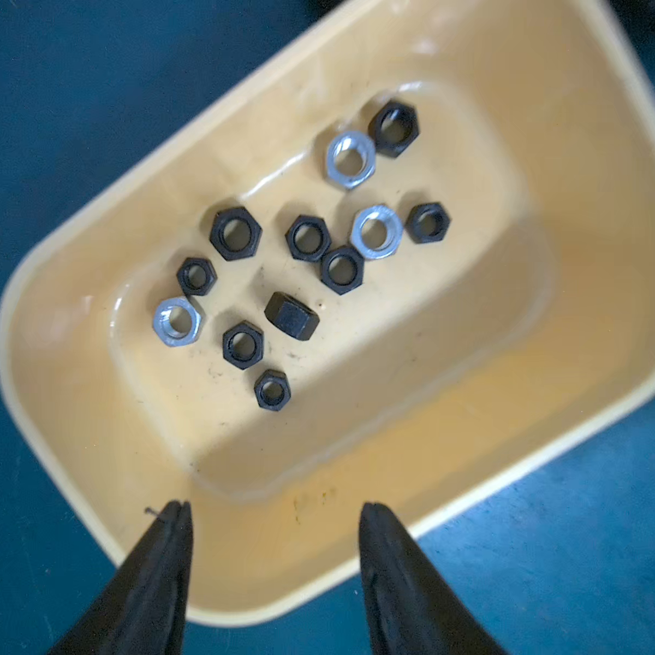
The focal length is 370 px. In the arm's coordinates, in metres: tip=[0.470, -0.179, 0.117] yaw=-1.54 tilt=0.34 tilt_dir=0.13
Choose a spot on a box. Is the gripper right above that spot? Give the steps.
Box: at (620, 295)
Where the gripper would land: (283, 397)
Error right in the image ≈ 0.140 m
Error up in the image ≈ 0.051 m
Image right, in the arm's axes = (cos(yaw), sin(yaw)) = (cos(-1.54), sin(-1.54)) = (0.031, -1.000)
Image up, in the arm's axes = (-sin(yaw), cos(yaw)) = (1.000, 0.031)
Move = error right × image right + error up × image up = 0.140 × (0.031, -1.000) + 0.051 × (1.000, 0.031) = (0.055, -0.138) m
New position = tip + move = (0.470, -0.179) + (0.055, -0.138) = (0.525, -0.317) m
Length of the move = √(0.055² + (-0.138)²) = 0.149 m
Lined up (within 0.02 m)? 0.149 ≥ 0.02, so no
